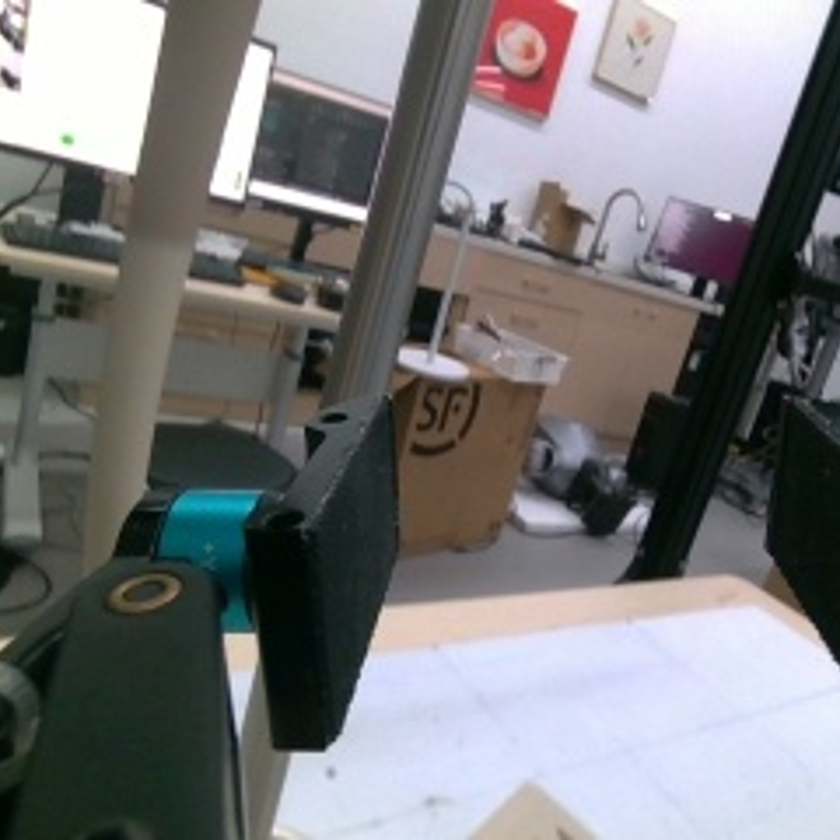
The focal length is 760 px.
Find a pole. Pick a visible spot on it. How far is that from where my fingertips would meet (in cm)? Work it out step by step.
Where the fingertips would meet: pixel (579, 468), depth ~ 11.4 cm
Pole: pixel (411, 211), depth ~ 20.3 cm
Forward = object depth - fingertip depth = 20.3 - 11.4 = 8.9 cm
Right of the fingertips ~ -3.7 cm
Down from the fingertips ~ -6.3 cm
Distance = sqrt(forward**2 + right**2 + down**2) = sqrt(8.9**2 + (-3.7)**2 + (-6.3)**2) = 11.5 cm
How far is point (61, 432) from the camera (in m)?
2.145
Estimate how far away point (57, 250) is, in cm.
139.8
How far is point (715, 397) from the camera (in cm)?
153.5
